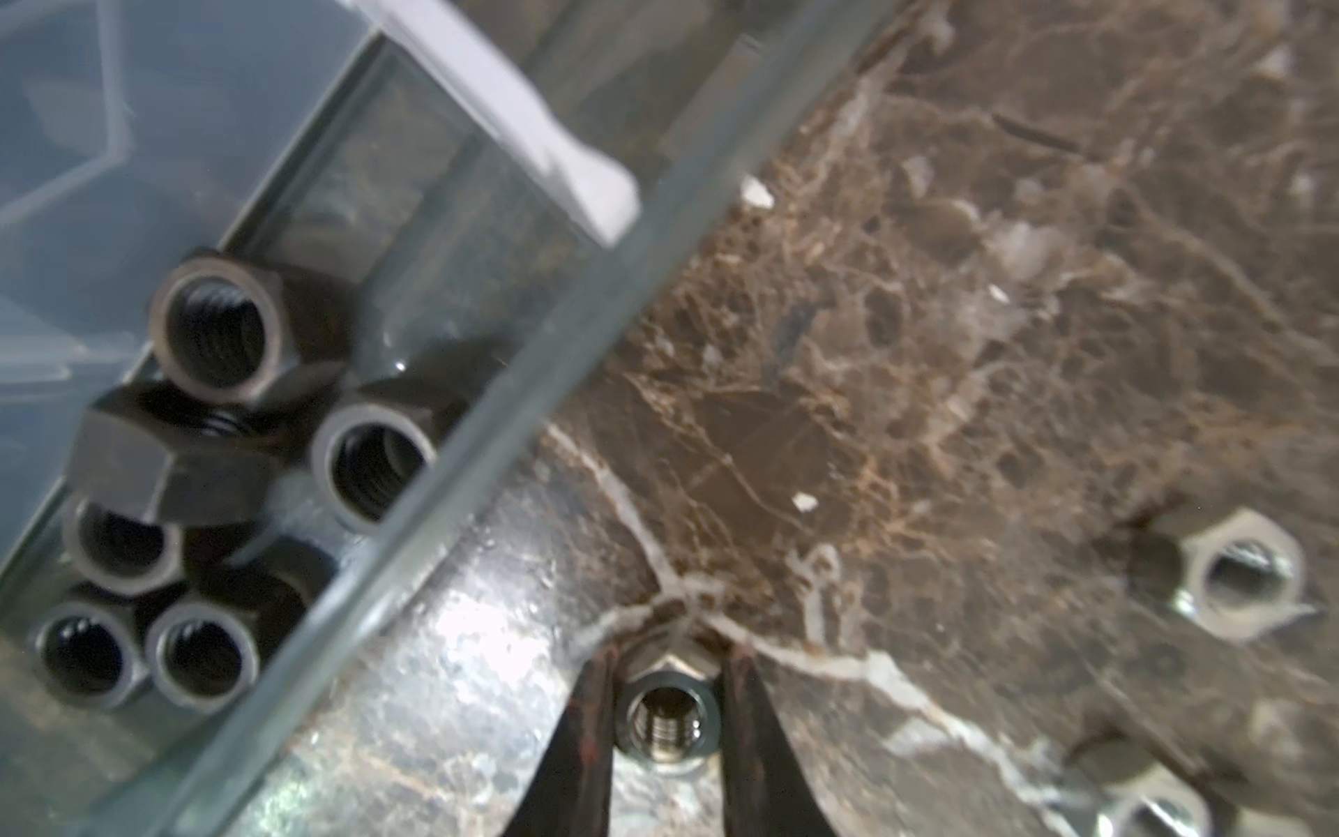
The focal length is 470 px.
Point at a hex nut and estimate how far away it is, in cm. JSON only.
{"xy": [248, 335], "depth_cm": 8.2}
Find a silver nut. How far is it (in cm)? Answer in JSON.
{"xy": [1123, 797], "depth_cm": 9.3}
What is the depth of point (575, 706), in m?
0.08
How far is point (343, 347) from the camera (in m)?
0.09
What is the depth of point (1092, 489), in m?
0.09
